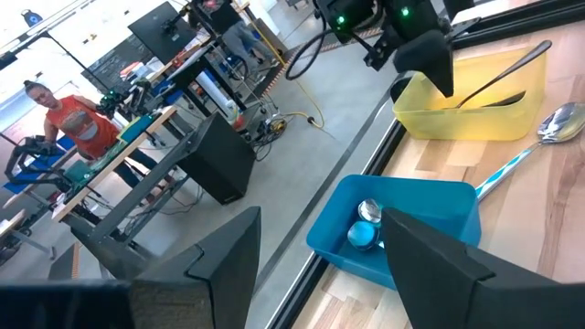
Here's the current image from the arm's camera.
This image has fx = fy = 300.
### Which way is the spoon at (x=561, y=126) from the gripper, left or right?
For the spoon at (x=561, y=126), it's right.

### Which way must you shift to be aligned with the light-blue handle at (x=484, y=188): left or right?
For the light-blue handle at (x=484, y=188), it's right.

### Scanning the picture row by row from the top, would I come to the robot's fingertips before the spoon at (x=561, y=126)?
No.

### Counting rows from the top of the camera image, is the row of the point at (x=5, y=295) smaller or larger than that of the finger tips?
The row number is larger for the point at (x=5, y=295).

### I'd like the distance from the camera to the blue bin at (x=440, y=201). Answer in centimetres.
35.4 centimetres from the camera.

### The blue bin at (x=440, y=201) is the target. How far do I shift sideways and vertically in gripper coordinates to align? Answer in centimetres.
The alignment correction needed for the blue bin at (x=440, y=201) in the gripper's frame is 16.3 centimetres to the right and 10.4 centimetres down.

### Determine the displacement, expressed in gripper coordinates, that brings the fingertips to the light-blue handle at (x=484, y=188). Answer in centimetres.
You'd move 22.0 centimetres to the right, 9.1 centimetres down and 23.1 centimetres forward.

